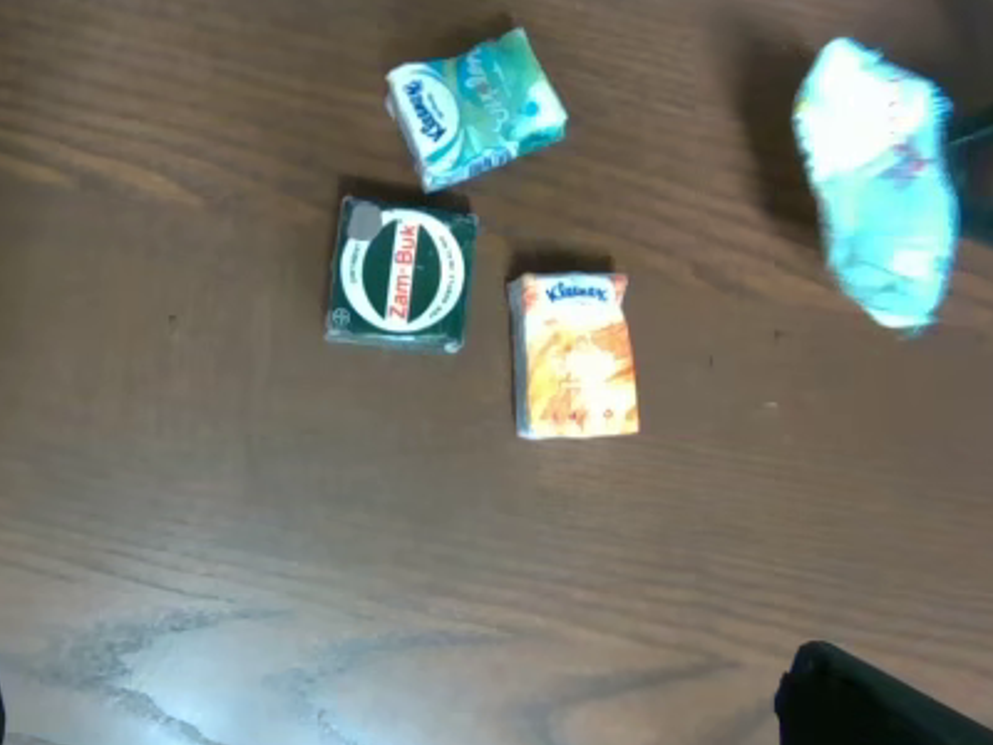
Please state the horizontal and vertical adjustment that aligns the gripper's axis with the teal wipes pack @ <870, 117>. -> 19cm right / 4cm up
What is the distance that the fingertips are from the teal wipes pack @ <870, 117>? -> roughly 31cm
